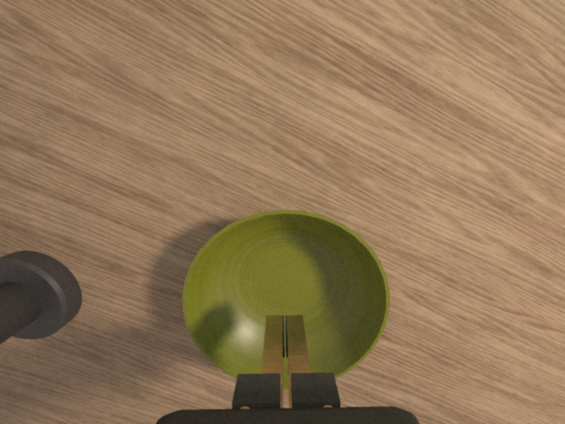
remaining stroke from the gripper tips to point (362, 44)	3 inches
point (63, 148) lateral offset from jaws	left 8 inches
shift to point the gripper at point (362, 44)	right 2 inches, up 8 inches
alignment offset from the tool axis to point (501, 72)	right 7 inches, up 7 inches
the bowl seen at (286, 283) forward offset from the fingertips along the approach axis	3 inches
point (63, 148) z-depth	8 inches
gripper-frame up/down to point (63, 148)	up 5 inches
point (501, 72) approach depth from the fingertips	3 inches
